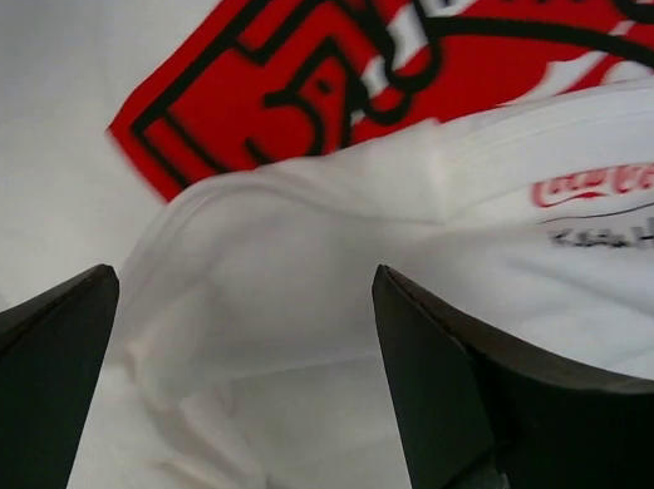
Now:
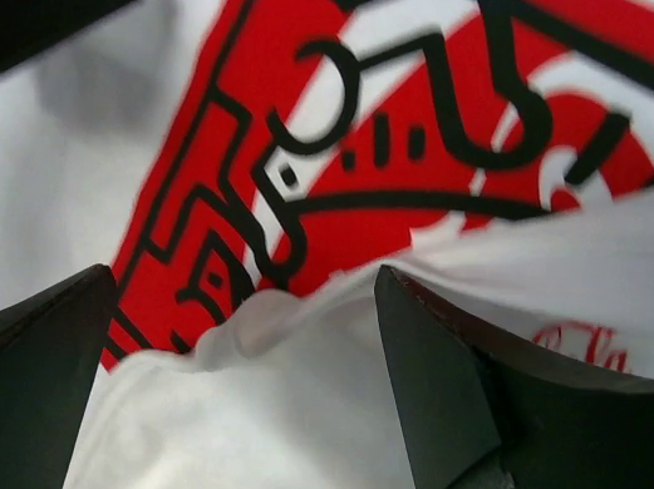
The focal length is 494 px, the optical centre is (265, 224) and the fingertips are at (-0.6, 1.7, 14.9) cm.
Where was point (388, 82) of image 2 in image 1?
out of view
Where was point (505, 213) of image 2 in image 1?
[638, 56]
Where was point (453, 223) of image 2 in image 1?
[590, 61]
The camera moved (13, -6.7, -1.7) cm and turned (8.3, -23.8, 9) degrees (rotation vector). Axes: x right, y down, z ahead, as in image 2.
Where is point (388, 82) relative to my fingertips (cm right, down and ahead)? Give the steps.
In image 1: out of view, so can't triangulate
Depth by eye ≈ 15.9 cm
Right of the camera = (x - centre x) × depth / focal length = (388 - 265) × 15.9 / 494 = 4.0 cm
Down from the camera = (y - centre y) × depth / focal length = (82 - 224) × 15.9 / 494 = -4.6 cm
From the fingertips = (right, down, depth) - fingertips = (4.0, -4.6, 15.9) - (-0.6, 1.7, 14.9) = (4.6, -6.3, 1.0) cm
Would closing now pinch that exact spot? no
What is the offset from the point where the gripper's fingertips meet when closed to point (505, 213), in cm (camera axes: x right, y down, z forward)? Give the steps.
In image 1: (638, 56)
Lens distortion: small
With the camera's turn undone = (638, 56) rotated by (-8.3, 23.8, -9) degrees = (1041, -43)
Parallax in x = 1041 - 505 = 536 px
Pixels from centre = 1041 - 265 = 776 px
Depth = (focal length × move right - pixels from centre × move ahead) / parallax = (494 × 13 - 776 × (-1.7)) / 536 = (6422 - (-1319.2)) / 536 = 7741.2 / 536 = 14.4 cm
Right of the camera = (x - centre x) × depth / focal length = (505 - 265) × 14.4 / 494 = 7.0 cm
Down from the camera = (y - centre y) × depth / focal length = (213 - 224) × 14.4 / 494 = -0.3 cm
From the fingertips = (right, down, depth) - fingertips = (7.0, -0.3, 14.4) - (-0.6, 1.7, 14.9) = (7.6, -2.0, -0.5) cm
Would closing now pinch that exact spot? no
